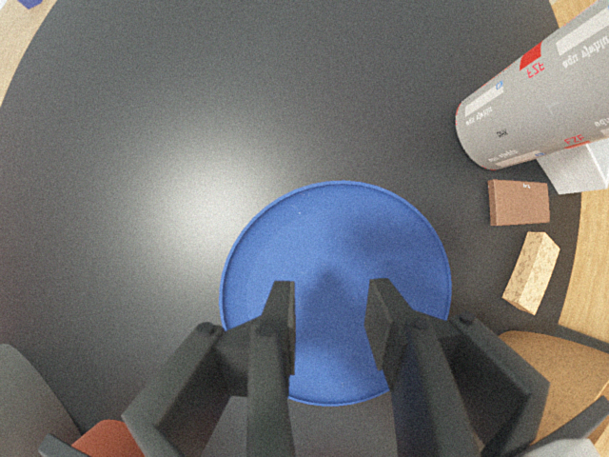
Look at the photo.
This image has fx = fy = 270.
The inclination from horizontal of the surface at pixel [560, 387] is 89°.
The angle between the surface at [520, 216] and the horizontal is 0°.
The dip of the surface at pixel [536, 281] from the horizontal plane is 0°.
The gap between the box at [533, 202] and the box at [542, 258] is 0.6 cm.
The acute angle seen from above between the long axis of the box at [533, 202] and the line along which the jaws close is 2°.
